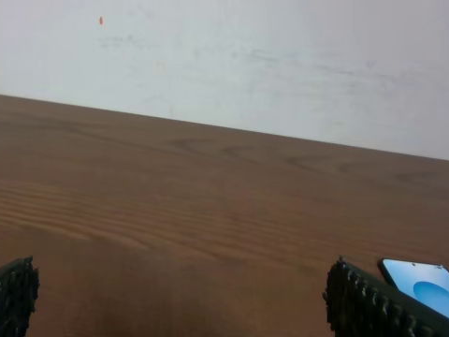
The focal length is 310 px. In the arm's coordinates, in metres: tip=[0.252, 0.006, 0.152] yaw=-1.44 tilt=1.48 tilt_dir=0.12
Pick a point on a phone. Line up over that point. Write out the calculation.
Phone: at (422, 280)
Where the gripper would land: below the picture
Gap right in the picture ≈ 0.273 m
Gap up in the picture ≈ 0.149 m
Picture right, in the arm's axes = (cos(yaw), sin(yaw)) = (cos(-1.44), sin(-1.44)) = (0.130, -0.991)
Picture up, in the arm's axes = (-sin(yaw), cos(yaw)) = (0.991, 0.130)
Move = gap right × picture right + gap up × picture up = 0.273 × (0.130, -0.991) + 0.149 × (0.991, 0.130) = (0.183, -0.251) m
Goal = tip + move = (0.252, 0.006) + (0.183, -0.251) = (0.435, -0.245) m
Distance to move = √(0.183² + (-0.251)²) = 0.311 m
Lined up already (within 0.02 m)? 0.311 ≥ 0.02, so no
